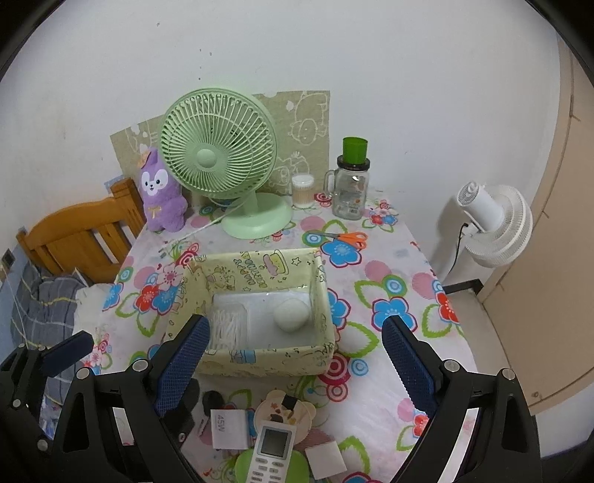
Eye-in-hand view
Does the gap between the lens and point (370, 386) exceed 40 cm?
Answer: No.
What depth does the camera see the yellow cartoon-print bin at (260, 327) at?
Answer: 33.6 cm.
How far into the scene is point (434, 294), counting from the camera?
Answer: 36.3 cm.
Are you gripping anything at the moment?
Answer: No, my fingers are open and I'm not holding anything.
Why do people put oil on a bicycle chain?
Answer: Oil reduces friction and wear and helps keep the chain from rusting.
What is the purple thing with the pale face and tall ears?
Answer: It looks like a purple cartoon rabbit figure.
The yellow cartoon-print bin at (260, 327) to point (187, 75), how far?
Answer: 56.1 cm.
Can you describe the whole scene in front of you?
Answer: I see a table with a colourful flowered cloth, holding a pale patterned bin, a green fan, a glass jar with a green lid, a remote control and some small items. A white fan stands to the right near a door, and part of a wooden bed shows on the left. The wall behind is plain and light coloured.
